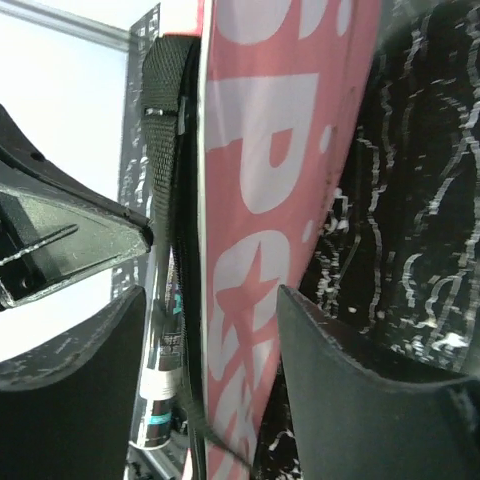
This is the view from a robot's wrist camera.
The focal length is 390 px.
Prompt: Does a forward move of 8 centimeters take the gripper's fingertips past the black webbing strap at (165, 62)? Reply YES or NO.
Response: YES

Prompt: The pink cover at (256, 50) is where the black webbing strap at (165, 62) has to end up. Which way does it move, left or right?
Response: right

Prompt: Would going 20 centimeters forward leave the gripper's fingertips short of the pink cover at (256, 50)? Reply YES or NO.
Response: NO

